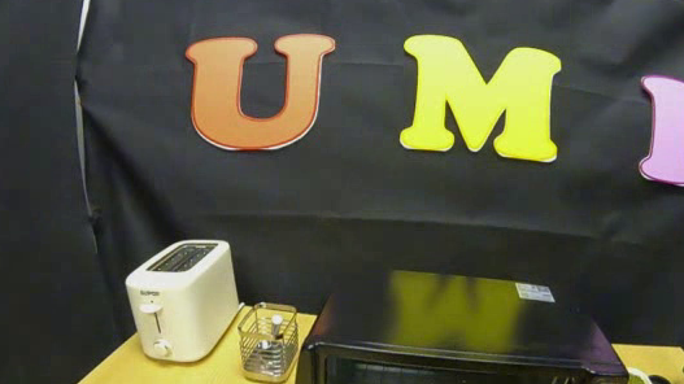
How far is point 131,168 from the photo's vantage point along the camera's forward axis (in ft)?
2.696

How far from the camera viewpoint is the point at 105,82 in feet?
2.637

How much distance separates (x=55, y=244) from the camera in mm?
728

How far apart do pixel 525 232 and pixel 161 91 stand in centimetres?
83.6

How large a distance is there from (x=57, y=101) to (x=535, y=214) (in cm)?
104.7

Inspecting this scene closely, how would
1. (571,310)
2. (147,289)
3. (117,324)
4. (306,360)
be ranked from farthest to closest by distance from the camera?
1. (117,324)
2. (147,289)
3. (571,310)
4. (306,360)

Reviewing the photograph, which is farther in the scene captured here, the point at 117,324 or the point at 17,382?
the point at 117,324

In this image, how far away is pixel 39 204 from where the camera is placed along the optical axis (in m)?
0.698

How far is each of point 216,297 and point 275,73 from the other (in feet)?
1.703

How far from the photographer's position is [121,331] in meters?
0.865

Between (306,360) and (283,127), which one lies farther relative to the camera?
(283,127)

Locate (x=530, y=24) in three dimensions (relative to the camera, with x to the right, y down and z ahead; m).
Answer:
(0.388, -0.444, 0.776)

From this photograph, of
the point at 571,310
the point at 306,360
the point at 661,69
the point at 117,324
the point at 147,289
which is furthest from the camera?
the point at 117,324

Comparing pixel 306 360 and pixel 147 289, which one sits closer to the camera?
pixel 306 360

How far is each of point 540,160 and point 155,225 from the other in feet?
2.751

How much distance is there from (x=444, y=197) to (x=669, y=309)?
2.060 feet

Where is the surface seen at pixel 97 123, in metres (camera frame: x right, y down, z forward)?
(-0.534, -0.206, 0.806)

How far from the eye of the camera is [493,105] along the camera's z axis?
0.812 meters

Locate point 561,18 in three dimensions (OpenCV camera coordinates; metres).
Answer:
(0.459, -0.472, 0.756)

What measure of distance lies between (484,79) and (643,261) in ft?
1.849

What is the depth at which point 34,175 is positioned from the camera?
68.5 cm

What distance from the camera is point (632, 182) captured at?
74.3cm

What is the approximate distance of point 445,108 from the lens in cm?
83.1
